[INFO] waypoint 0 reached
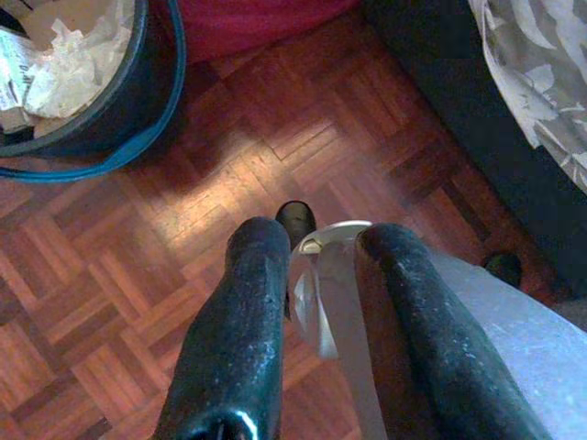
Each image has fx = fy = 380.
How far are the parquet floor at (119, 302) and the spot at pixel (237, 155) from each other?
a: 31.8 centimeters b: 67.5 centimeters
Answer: a
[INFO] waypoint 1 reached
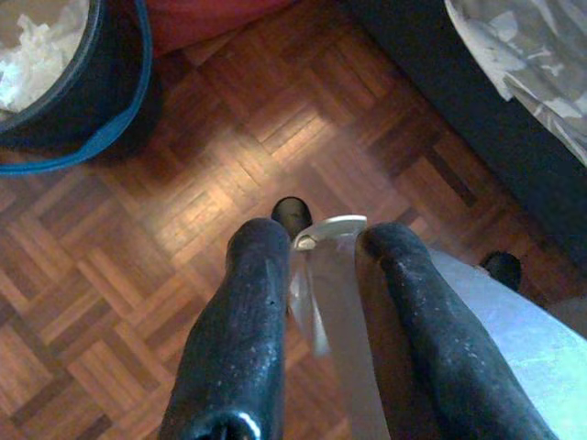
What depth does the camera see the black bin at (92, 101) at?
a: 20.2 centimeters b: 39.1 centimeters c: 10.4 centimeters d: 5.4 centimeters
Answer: b
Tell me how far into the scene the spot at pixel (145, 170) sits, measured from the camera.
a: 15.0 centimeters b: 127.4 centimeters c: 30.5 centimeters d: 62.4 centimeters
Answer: d
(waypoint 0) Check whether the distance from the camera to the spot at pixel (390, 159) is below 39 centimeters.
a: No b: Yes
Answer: a
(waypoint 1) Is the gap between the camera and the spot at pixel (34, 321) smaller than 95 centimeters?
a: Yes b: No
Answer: a
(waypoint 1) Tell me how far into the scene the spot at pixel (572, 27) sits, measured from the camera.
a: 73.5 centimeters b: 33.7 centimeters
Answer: b
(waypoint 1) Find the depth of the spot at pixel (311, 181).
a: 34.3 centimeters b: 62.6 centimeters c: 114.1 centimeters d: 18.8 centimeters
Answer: b
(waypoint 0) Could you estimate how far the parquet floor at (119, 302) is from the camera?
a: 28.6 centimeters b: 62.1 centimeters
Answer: b
